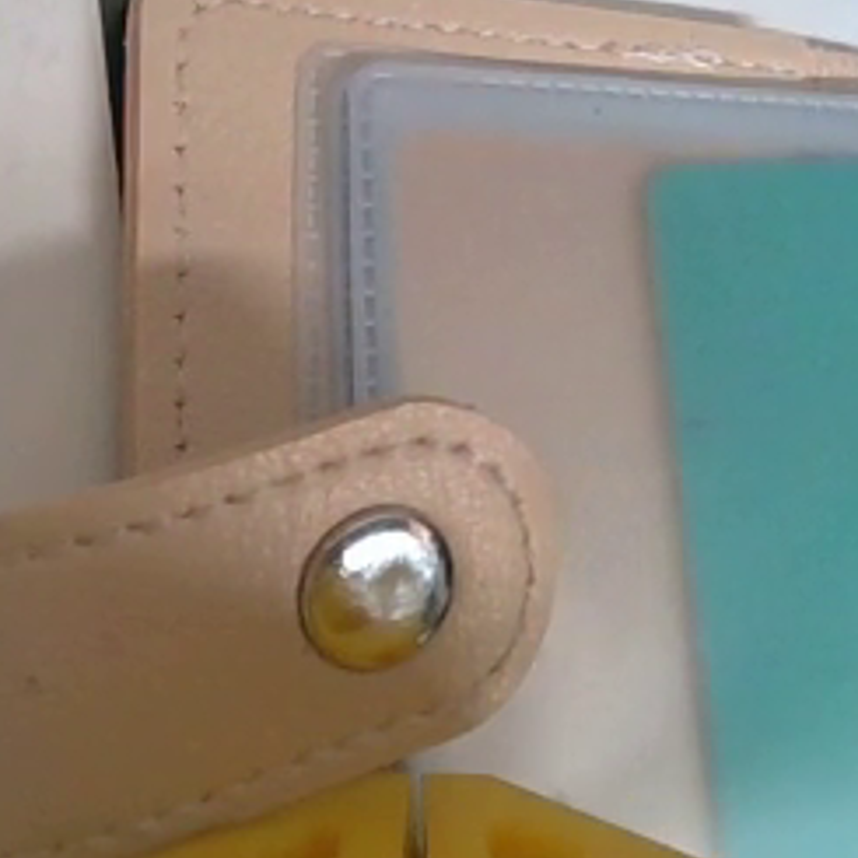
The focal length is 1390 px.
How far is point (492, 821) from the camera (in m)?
0.082
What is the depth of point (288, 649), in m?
0.079
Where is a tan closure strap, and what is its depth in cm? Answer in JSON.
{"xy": [127, 604], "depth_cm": 7.7}
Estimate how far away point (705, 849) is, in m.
0.103
